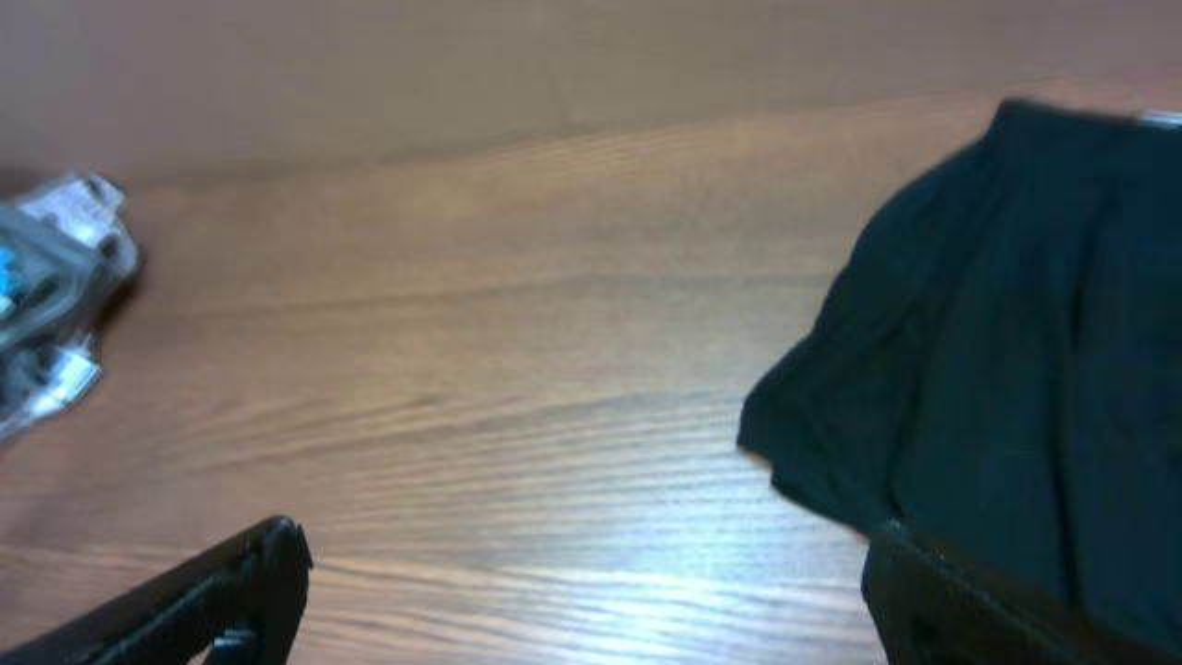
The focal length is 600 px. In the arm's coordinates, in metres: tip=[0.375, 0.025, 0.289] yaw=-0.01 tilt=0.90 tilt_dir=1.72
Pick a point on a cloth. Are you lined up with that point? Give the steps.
Cloth: at (966, 412)
Spot straight below the gripper: (686, 603)
Gap right in the image ≈ 0.177 m
Gap up in the image ≈ 0.104 m
Image right, in the arm's axes = (cos(yaw), sin(yaw)) = (cos(-0.01), sin(-0.01)) = (1.000, -0.010)
Image up, in the arm's axes = (-sin(yaw), cos(yaw)) = (0.010, 1.000)
Move = gap right × image right + gap up × image up = 0.177 × (1.000, -0.010) + 0.104 × (0.010, 1.000) = (0.178, 0.102) m
Target = tip + move = (0.375, 0.025) + (0.178, 0.102) = (0.553, 0.127) m
Distance to move = √(0.178² + 0.102²) = 0.205 m
Lined up (within 0.02 m)? 0.205 ≥ 0.02, so no
